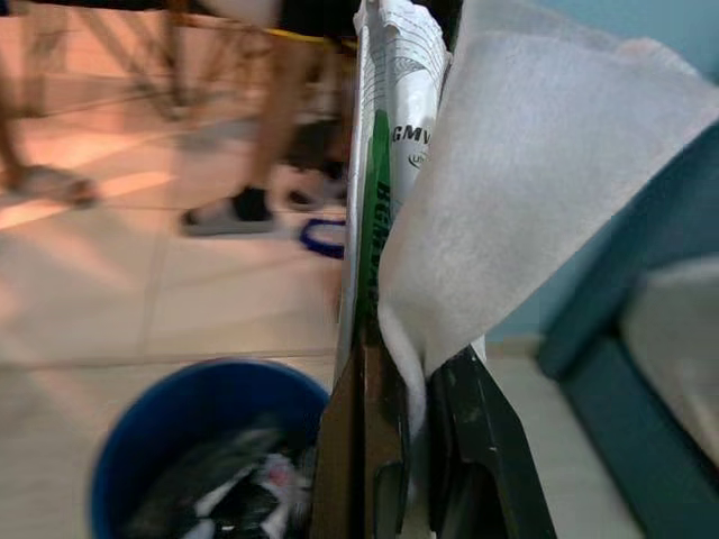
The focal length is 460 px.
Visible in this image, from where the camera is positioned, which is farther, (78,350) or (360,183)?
(78,350)

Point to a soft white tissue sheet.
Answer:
(529, 168)

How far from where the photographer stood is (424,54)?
12.8 centimetres

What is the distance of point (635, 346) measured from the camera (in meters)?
0.866

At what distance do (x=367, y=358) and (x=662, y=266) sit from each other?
0.944 m

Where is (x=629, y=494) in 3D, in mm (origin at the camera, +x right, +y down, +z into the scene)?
(511, 442, 876)

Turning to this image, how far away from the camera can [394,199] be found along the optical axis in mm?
110

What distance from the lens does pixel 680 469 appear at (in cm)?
78.9

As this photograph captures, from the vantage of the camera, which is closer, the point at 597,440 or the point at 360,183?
the point at 360,183

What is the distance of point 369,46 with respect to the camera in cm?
14.3

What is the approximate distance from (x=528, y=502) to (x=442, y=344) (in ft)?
0.079

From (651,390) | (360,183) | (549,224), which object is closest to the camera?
(549,224)

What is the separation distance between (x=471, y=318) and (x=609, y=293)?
0.952m

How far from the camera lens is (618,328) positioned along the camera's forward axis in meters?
0.915

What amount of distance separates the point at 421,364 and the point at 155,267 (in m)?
1.119

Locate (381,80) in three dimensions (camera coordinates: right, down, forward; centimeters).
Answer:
(0.6, -5.2, 13.1)

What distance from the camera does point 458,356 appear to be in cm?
7.4

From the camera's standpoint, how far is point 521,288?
6.5cm
